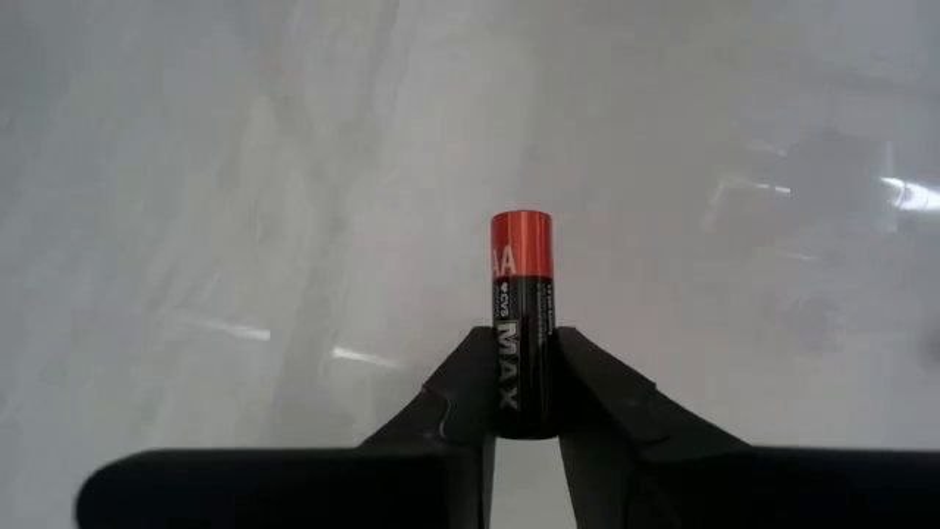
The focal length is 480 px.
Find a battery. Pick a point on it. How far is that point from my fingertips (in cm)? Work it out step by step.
Where the fingertips would meet: pixel (520, 349), depth ≈ 10.9 cm
Battery: pixel (523, 274), depth ≈ 9.6 cm
Forward = object depth − fingertip depth = 9.6 − 10.9 = -1.3 cm
Right of the fingertips ≈ -0.1 cm
Down from the fingertips ≈ -1.7 cm
Total distance = √(forward² + right² + down²) = √((-1.3)² + (-0.1)² + (-1.7)²) = 2.1 cm
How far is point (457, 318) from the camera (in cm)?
17.6
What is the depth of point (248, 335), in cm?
16.8
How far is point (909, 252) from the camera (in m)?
0.20
